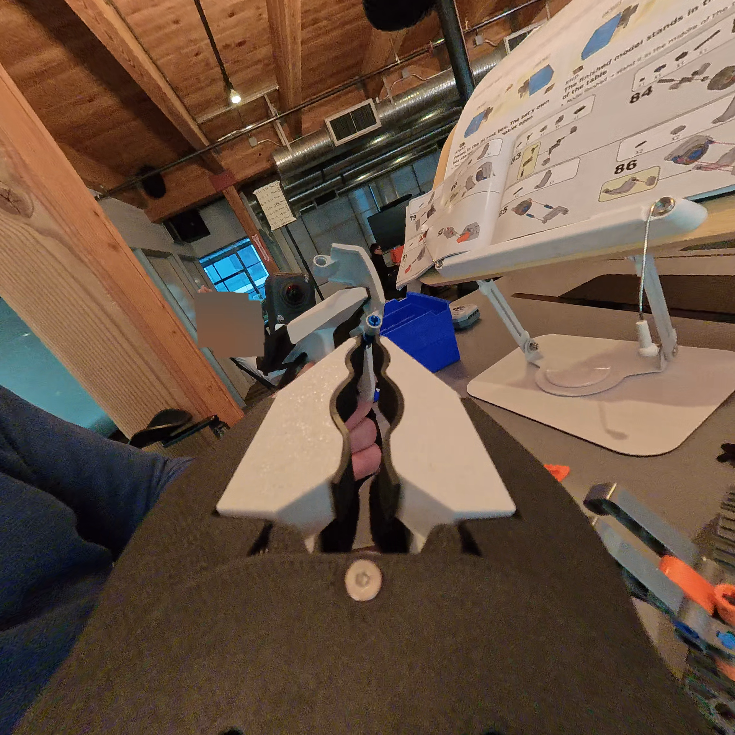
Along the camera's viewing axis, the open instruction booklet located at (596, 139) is 242 mm out.
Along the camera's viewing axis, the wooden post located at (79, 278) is 561 mm out.
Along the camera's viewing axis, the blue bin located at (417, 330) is 472 mm out.
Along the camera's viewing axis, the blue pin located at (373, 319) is 141 mm out.
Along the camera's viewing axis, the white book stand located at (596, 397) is 312 mm out.
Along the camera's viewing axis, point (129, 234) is 3754 mm out.
